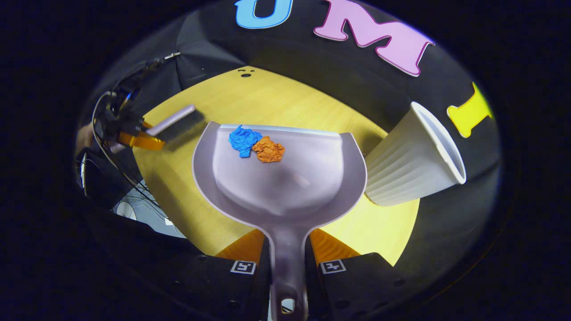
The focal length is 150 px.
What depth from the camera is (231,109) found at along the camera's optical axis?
337 millimetres

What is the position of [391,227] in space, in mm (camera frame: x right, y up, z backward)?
(227, -156, -217)

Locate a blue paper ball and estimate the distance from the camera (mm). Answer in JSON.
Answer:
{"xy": [244, 139], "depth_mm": 193}

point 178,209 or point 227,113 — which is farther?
point 227,113

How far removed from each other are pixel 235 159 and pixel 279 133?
77 mm

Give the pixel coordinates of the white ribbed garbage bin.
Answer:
[412,160]

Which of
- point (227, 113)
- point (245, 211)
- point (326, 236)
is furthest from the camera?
point (227, 113)

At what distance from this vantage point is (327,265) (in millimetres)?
62

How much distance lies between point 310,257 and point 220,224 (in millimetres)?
173

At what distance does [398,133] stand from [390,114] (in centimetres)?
29.4

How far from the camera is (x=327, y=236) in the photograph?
4.25 inches

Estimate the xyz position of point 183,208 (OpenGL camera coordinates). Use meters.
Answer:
(-0.185, -0.091, -0.194)

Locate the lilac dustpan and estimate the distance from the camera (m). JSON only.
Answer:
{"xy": [285, 183], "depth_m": 0.183}

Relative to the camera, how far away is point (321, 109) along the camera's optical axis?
37.2 cm

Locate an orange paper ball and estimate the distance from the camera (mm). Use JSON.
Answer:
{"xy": [268, 150], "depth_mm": 196}

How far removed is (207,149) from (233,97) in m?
0.285

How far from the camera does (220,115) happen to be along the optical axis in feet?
1.056

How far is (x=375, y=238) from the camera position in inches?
8.04

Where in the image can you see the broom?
[176, 122]

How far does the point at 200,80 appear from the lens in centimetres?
52.8

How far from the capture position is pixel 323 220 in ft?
0.434

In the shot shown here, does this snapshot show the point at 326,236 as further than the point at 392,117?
No
